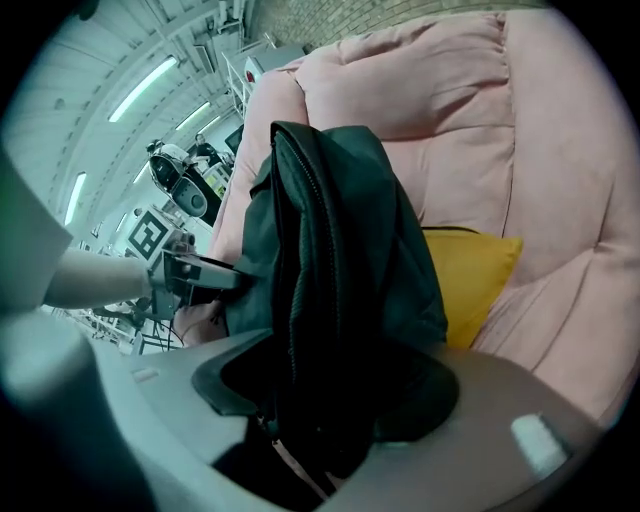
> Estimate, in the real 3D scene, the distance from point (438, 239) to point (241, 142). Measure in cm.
The distance is about 41.7 cm.
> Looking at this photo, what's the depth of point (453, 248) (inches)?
Approximately 4.9 in.
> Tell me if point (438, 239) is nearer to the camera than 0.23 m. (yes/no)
yes
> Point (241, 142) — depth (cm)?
Approximately 27.5 cm.
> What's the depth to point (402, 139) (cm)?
Depth: 18.5 cm.
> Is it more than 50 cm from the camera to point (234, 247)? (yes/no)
no
